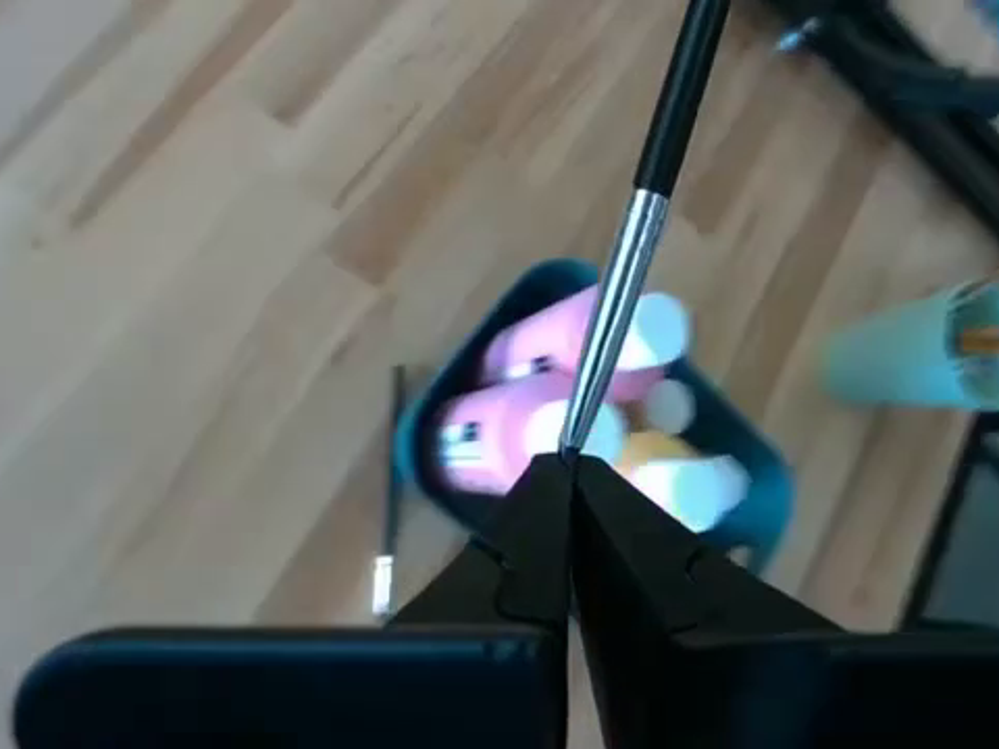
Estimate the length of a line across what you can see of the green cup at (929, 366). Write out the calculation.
Physical size ≈ 6.7 cm
Edge pixels: (929, 298), (929, 404)
Apparent size = 404 - 298 = 106 px
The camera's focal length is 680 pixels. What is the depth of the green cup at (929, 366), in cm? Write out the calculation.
Distance from the camera = focal length · physical size / apparent size = 680 · 6.7 / 106 = 43.0 cm
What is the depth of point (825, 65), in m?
0.532
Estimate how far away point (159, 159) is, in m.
0.344
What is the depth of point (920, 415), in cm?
53.1
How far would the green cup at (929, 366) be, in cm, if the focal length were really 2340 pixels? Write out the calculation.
Distance from the camera = focal length · physical size / apparent size = 2340 · 6.7 / 106 = 147.9 cm
